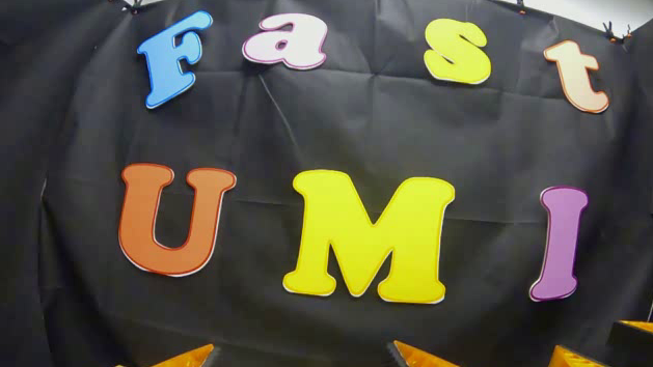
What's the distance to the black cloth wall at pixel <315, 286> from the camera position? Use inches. 23.8
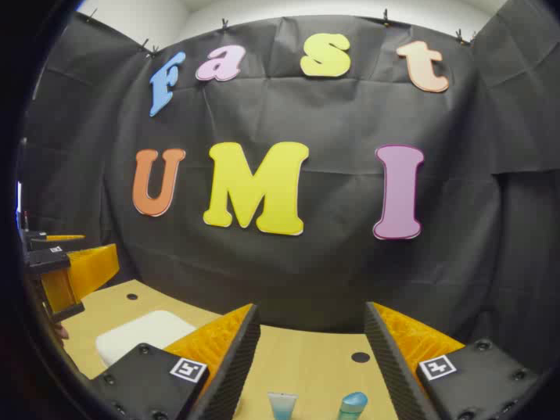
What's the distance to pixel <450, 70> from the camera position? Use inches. 27.8
